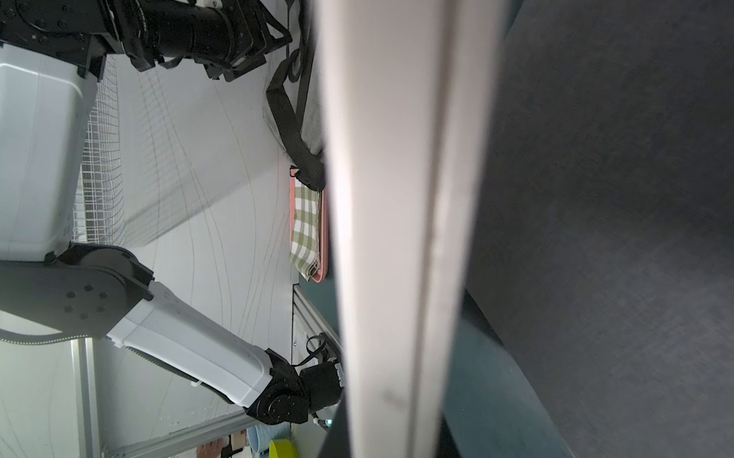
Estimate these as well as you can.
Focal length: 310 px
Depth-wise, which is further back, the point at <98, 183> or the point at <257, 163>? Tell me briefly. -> The point at <257, 163> is further away.
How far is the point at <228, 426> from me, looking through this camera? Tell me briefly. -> 31.5 in from the camera.
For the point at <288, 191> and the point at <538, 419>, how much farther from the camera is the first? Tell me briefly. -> by 20.9 in
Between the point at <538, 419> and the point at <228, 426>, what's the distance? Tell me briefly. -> Looks like 31.8 in.
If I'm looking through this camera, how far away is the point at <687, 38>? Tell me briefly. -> 4.5 in or so.
